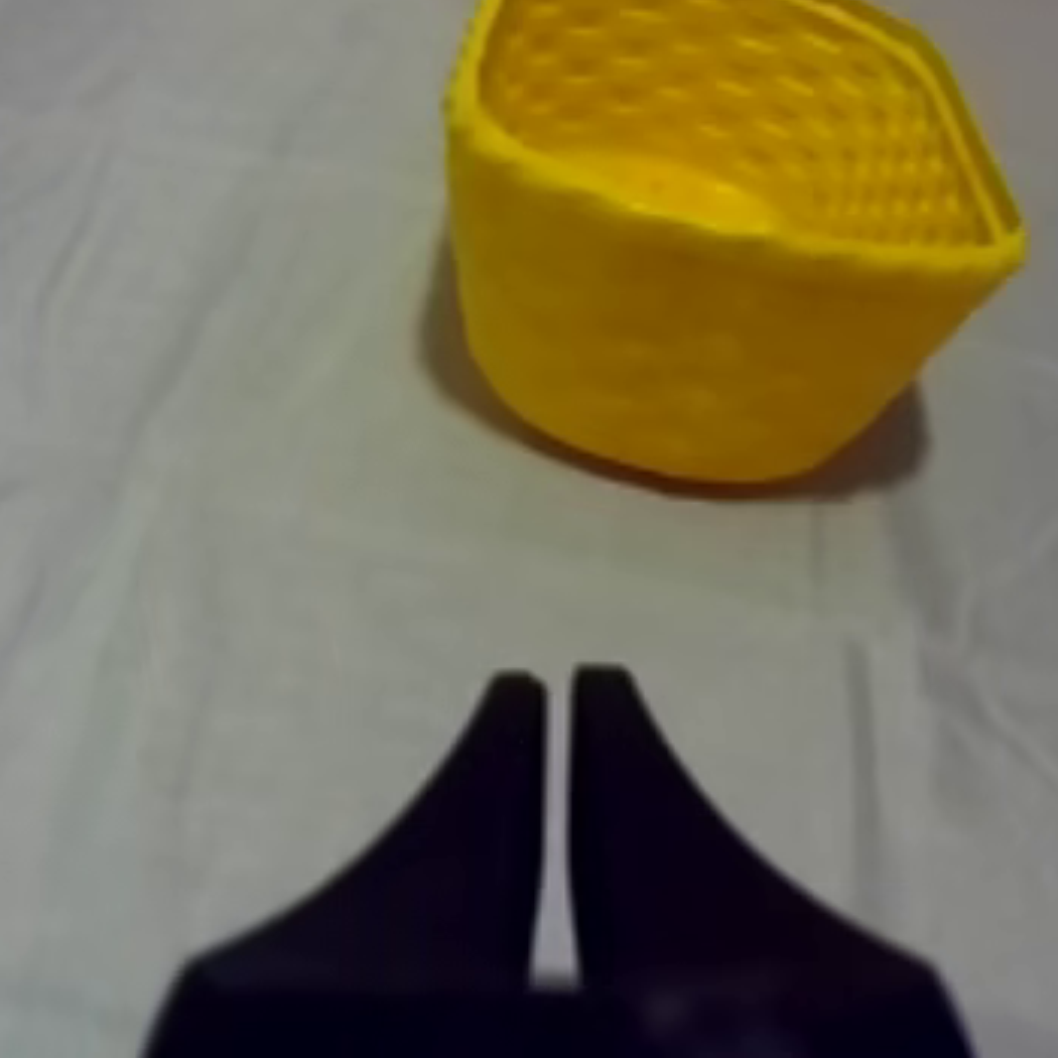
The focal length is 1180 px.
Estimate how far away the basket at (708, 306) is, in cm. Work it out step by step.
Real size ≈ 15.8 cm
Edges: (448, 141), (985, 298)
Apparent size = sqrt((985 - 448)^2 + (298 - 141)^2) = 559 px
Distance = focal length * real size / apparent size = 1180 * 15.8 / 559 = 33.4 cm
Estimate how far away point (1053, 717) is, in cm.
34.9
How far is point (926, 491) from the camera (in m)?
0.41
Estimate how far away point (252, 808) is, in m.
0.27
